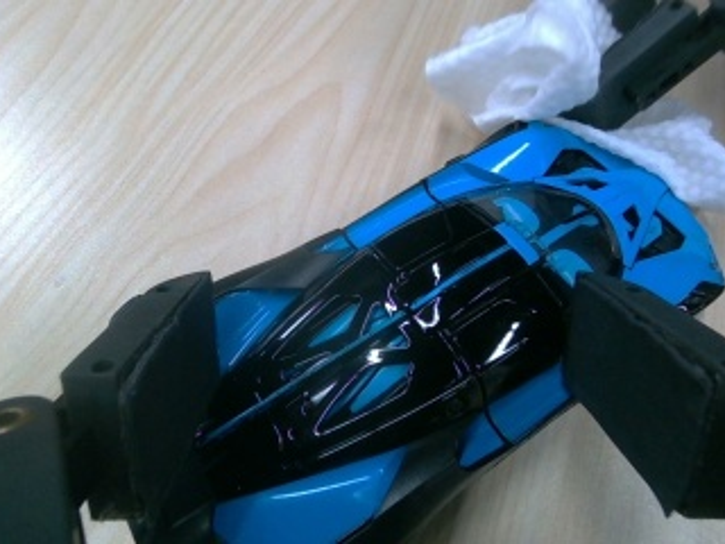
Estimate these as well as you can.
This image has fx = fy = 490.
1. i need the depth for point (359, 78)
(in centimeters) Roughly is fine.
18 centimeters
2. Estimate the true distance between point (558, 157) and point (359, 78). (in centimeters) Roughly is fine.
8 centimeters
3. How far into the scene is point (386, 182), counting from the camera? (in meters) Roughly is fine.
0.16 meters
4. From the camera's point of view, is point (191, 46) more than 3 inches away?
yes
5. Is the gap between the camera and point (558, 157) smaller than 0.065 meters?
no
